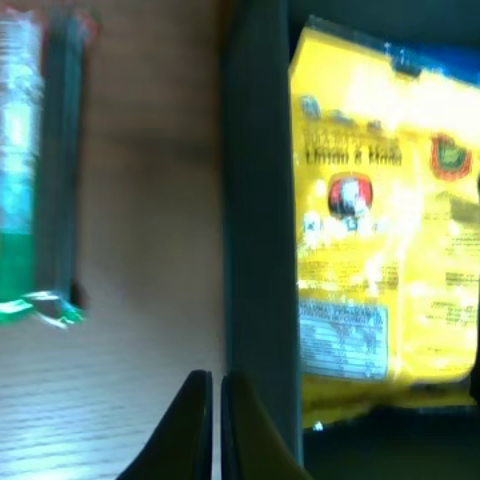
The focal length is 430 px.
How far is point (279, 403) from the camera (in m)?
0.14
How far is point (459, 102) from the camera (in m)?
0.21
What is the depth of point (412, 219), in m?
0.19
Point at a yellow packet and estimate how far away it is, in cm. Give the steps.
Pixel: (395, 128)
Edges: (405, 72), (415, 405)
Span in the image = √((415 - 405)² + (405 - 72)²) = 333 px
Real span ≈ 15.7 cm
Distance from the camera = focal length × real span / span in the image = 430 × 15.7 / 333 = 20.3 cm
